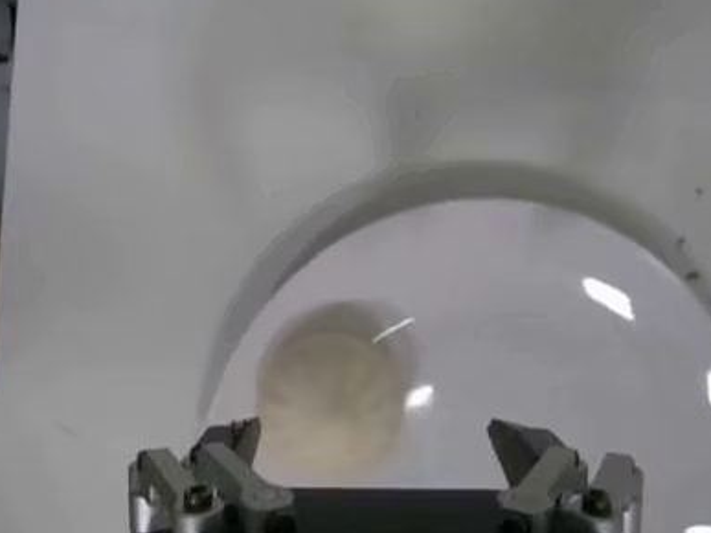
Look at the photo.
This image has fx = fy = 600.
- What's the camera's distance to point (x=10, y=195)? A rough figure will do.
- 13 inches
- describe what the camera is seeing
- An open two-jaw gripper is over a shiny white plate with a round, cream-colored bun-like item on it, all on a pale surface.
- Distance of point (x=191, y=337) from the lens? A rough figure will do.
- 13 inches
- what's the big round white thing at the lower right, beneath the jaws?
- a plate
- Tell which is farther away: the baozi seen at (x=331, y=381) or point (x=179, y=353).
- point (x=179, y=353)
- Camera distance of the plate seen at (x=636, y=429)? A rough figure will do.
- 14 inches
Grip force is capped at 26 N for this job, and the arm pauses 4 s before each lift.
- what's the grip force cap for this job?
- The grip force is capped at 26 N.
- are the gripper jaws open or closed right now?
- open
